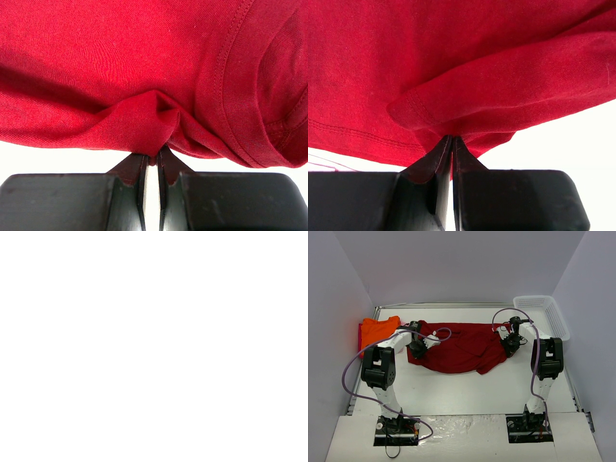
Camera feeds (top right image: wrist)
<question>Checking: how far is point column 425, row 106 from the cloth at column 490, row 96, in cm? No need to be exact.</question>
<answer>around 4 cm</answer>
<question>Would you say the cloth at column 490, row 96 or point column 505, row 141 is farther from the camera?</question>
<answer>point column 505, row 141</answer>
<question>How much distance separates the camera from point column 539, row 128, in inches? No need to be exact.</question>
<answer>around 6 in</answer>
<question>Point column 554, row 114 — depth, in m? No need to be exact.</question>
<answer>around 0.13 m</answer>
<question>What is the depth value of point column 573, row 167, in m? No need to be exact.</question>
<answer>around 0.19 m</answer>
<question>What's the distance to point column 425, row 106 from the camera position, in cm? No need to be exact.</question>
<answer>around 13 cm</answer>
